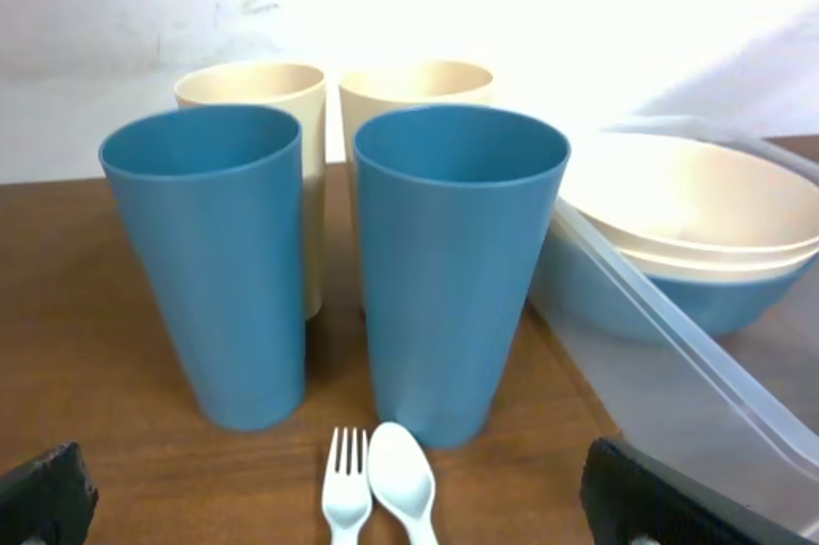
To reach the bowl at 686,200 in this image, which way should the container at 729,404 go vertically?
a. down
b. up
b

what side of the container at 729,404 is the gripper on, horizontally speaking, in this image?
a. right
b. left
b

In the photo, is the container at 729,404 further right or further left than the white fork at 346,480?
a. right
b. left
a

